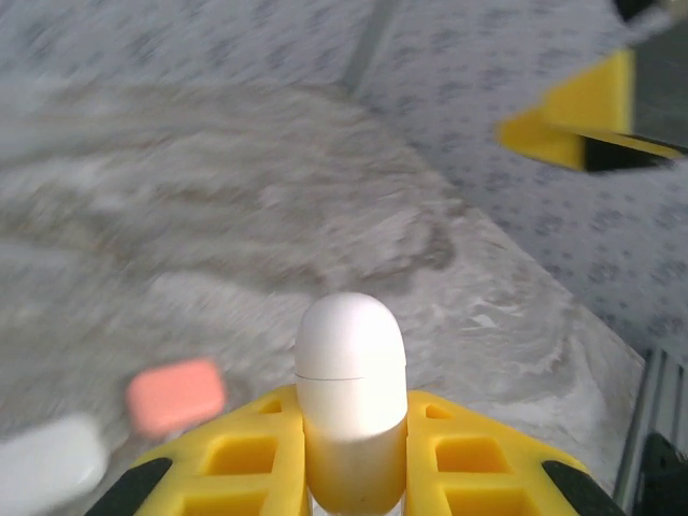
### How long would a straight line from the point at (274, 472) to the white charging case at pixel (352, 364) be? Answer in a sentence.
The segment joining the point at (274, 472) and the white charging case at pixel (352, 364) has a length of 2.1 centimetres.

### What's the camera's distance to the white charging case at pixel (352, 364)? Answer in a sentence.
In this image, the depth of the white charging case at pixel (352, 364) is roughly 7.3 centimetres.

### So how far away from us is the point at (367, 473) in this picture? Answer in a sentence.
The camera is separated from the point at (367, 473) by 7.2 centimetres.

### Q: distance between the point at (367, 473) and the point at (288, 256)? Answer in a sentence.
From the point at (367, 473) to the point at (288, 256) it is 37.6 centimetres.

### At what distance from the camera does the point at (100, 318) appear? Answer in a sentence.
The point at (100, 318) appears at a camera distance of 31.0 centimetres.

